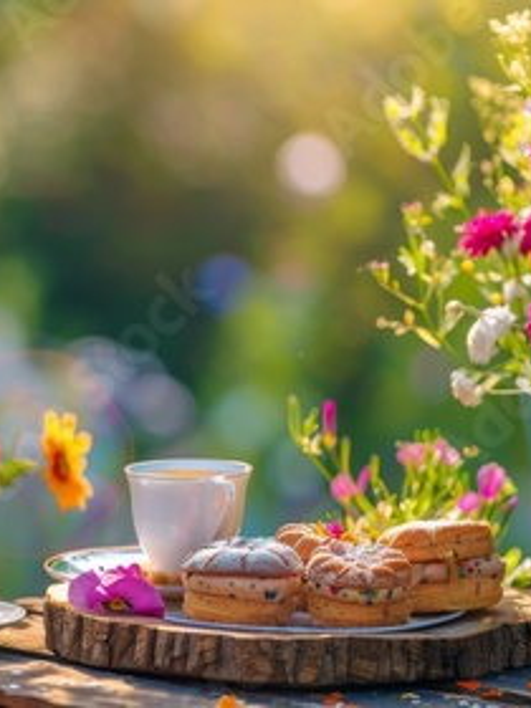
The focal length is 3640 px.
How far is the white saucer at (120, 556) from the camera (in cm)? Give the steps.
Opposite edges: (42, 562), (181, 582)
Real size ~ 9.3 cm
Apparent size = sqrt((181 - 42)**2 + (582 - 562)**2) = 140 px
Distance from the camera = focal length * real size / apparent size = 3640 * 9.3 / 140 = 241.8 cm
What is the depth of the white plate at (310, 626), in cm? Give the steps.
Opposite edges: (164, 621), (454, 621)
Real size ~ 17.9 cm
Apparent size = 454 - 164 = 290 px
Distance from the camera = focal length * real size / apparent size = 3640 * 17.9 / 290 = 224.7 cm
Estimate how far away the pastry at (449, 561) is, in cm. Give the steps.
Opposite edges: (378, 540), (494, 540)
Real size ~ 7.3 cm
Apparent size = 494 - 378 = 116 px
Distance from the camera = focal length * real size / apparent size = 3640 * 7.3 / 116 = 229.1 cm
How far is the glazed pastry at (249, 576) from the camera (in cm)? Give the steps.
Opposite edges: (181, 581), (302, 581)
Real size ~ 7.4 cm
Apparent size = 302 - 181 = 121 px
Distance from the camera = focal length * real size / apparent size = 3640 * 7.4 / 121 = 222.6 cm
